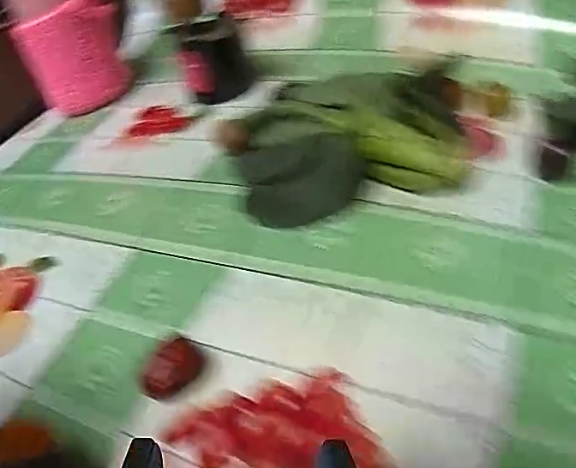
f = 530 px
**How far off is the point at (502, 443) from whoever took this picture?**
~6.4 inches

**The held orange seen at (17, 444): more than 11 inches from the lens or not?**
no

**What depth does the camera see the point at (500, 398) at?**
~7.0 inches

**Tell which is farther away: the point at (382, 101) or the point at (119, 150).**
the point at (119, 150)

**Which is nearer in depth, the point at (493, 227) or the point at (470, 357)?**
the point at (470, 357)

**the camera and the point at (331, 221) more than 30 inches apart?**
no

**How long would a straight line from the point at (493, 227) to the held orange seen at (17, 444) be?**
~9.1 inches

